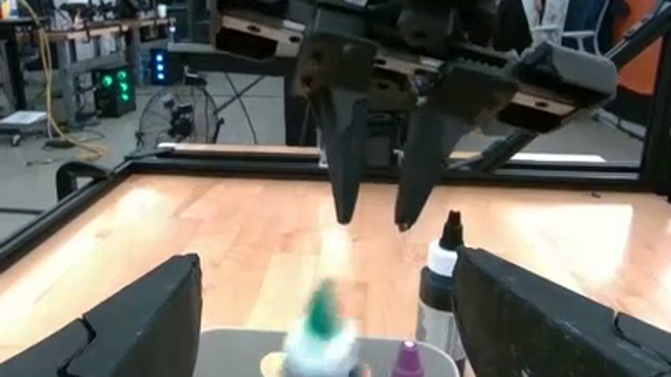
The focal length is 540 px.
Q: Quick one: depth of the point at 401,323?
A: 44.0 cm
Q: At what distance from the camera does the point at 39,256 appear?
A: 51.4 cm
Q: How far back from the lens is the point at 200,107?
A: 337.7 cm
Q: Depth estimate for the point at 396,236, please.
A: 59.6 cm
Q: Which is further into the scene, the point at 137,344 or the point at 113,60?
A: the point at 113,60
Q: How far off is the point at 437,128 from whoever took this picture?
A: 24.0 cm
